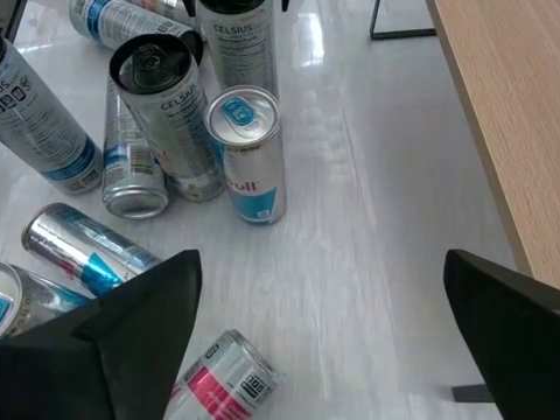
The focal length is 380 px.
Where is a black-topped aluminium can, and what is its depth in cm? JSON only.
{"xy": [154, 74], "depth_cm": 24.7}
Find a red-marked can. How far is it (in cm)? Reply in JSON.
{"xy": [226, 385], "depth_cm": 25.1}
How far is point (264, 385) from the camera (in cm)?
25.9
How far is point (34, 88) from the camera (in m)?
0.282
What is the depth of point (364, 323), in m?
0.325
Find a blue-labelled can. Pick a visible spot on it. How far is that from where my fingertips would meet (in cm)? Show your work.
Where the fingertips would meet: at (325, 272), depth ~ 10.9 cm
Blue-labelled can: at (99, 258), depth ~ 30.1 cm
Ahead = object depth - fingertip depth = 30.1 - 10.9 = 19.2 cm
Right of the fingertips ~ -16.2 cm
Down from the fingertips ~ 2.2 cm
Straight-line distance = sqrt(ahead**2 + right**2 + down**2) = sqrt(19.2**2 + (-16.2)**2 + 2.2**2) = 25.2 cm
